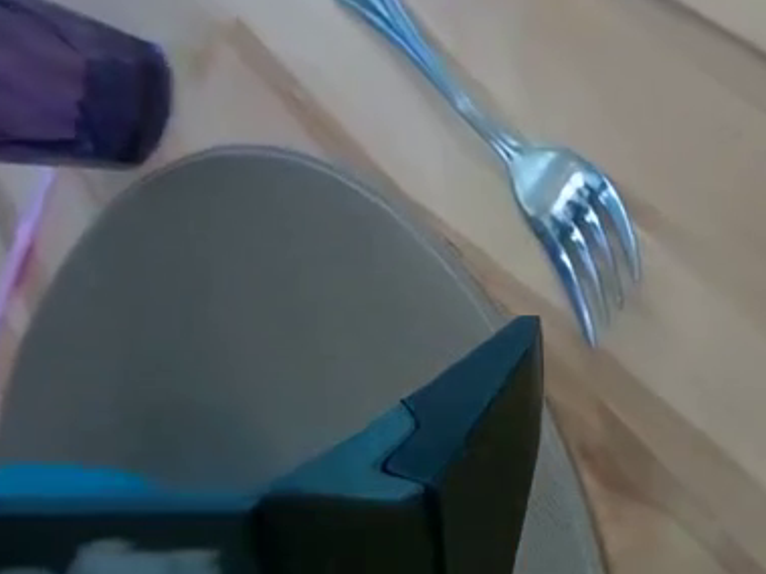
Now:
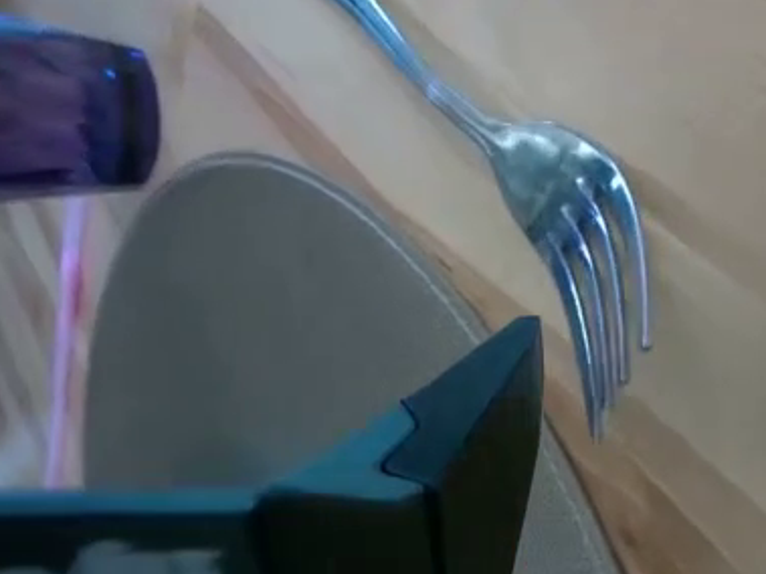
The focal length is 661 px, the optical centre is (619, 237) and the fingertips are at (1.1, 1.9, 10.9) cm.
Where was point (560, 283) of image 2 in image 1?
[557, 263]
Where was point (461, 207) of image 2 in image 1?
[474, 200]
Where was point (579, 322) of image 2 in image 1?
[573, 291]
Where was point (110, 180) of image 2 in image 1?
[111, 157]
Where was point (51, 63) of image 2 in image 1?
[68, 41]
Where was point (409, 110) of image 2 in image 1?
[435, 122]
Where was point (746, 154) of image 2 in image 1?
[703, 181]
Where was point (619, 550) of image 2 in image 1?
[577, 461]
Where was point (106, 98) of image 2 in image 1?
[120, 82]
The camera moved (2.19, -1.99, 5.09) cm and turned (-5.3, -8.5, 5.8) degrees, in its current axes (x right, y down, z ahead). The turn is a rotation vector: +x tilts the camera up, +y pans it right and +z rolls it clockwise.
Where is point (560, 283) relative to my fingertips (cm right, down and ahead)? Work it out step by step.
Same point in image 1: (557, 263)
Lens distortion: small
With the camera's turn undone = (557, 263) rotated by (5.3, 8.5, -5.8) degrees = (655, 203)
Shift in x = 655 − 560 = 95 px
Pixels from centre = 655 − 619 = 36 px
Depth = (focal length × move right − pixels from centre × move ahead) ÷ shift = (661 × 2.19 − 36 × 5.09) ÷ 95 = (1447.59 − 183.24) ÷ 95 = 1264.35 ÷ 95 = 13.3 cm
Right of the camera = (x − centre x) × depth ÷ focal length = (560 − 619) × 13.3 ÷ 661 = -1.2 cm
Down from the camera = (y − centre y) × depth ÷ focal length = (283 − 237) × 13.3 ÷ 661 = 0.9 cm
From the fingertips = (right, down, depth) − fingertips = (-1.2, 0.9, 13.3) − (1.1, 1.9, 10.9) = (-2.3, -1.0, 2.4) cm
Between the fingers? no
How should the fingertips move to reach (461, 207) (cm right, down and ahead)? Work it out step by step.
Same point in image 1: (474, 200)
Lens distortion: small
With the camera's turn undone = (474, 200) rotated by (5.3, 8.5, -5.8) degrees = (567, 149)
Shift in x = 567 − 461 = 106 px
Pixels from centre = 567 − 619 = -52 px
Depth = (focal length × move right − pixels from centre × move ahead) ÷ shift = (661 × 2.19 − (-52) × 5.09) ÷ 106 = (1447.59 − (-264.68)) ÷ 106 = 1712.27 ÷ 106 = 16.2 cm
Right of the camera = (x − centre x) × depth ÷ focal length = (461 − 619) × 16.2 ÷ 661 = -3.9 cm
Down from the camera = (y − centre y) × depth ÷ focal length = (207 − 237) × 16.2 ÷ 661 = -0.7 cm
From the fingertips = (right, down, depth) − fingertips = (-3.9, -0.7, 16.2) − (1.1, 1.9, 10.9) = (-5.0, -2.6, 5.3) cm
Between the fingers? no
